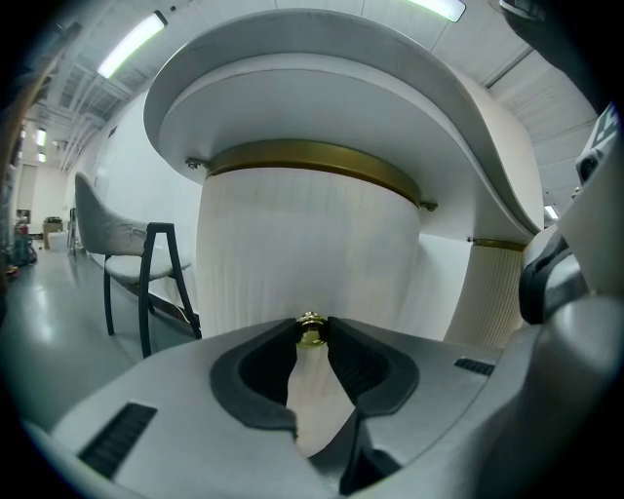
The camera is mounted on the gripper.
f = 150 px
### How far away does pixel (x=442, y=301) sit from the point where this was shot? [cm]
57.1cm

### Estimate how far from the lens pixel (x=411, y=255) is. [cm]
13.1cm

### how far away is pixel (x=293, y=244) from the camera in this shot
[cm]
10.7cm

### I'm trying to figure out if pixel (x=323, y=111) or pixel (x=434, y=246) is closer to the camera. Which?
Pixel (x=323, y=111)

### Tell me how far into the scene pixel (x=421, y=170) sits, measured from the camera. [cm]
12.2cm

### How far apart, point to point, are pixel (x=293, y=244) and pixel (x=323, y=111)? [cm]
9.2cm

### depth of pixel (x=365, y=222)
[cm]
11.5cm

